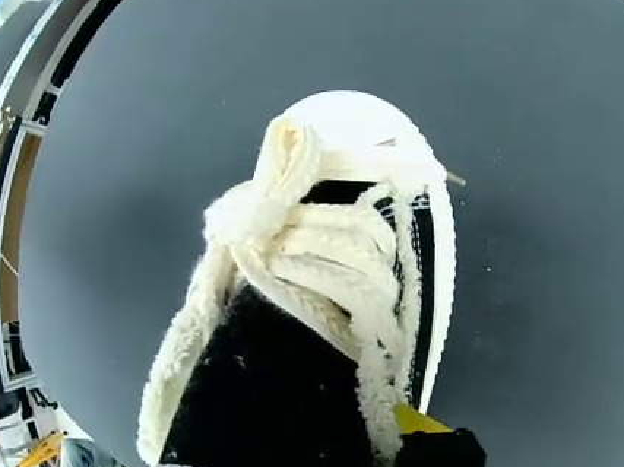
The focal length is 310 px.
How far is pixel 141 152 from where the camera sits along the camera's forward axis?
0.26 metres

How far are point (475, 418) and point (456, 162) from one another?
168 mm

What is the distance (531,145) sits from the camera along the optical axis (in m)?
0.16

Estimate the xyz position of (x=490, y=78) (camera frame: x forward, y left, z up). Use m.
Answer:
(0.175, -0.119, 0.120)

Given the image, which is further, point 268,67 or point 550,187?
point 268,67

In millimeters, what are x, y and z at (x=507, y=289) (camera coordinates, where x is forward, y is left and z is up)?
(157, -118, -32)

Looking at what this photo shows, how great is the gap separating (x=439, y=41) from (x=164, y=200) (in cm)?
25.0

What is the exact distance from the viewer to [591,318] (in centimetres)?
13.4

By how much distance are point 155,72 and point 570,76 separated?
1.286 ft

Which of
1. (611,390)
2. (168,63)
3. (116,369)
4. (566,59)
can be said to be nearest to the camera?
(611,390)

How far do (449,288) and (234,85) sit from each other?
22.8cm

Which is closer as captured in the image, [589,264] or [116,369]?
[589,264]

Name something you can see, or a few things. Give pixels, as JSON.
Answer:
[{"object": "shoe", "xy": [309, 349]}]

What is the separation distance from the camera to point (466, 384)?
15.6cm

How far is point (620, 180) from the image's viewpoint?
0.14 meters

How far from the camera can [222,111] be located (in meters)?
0.23

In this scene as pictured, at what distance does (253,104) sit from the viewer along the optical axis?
22.5 centimetres

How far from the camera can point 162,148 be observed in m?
0.25
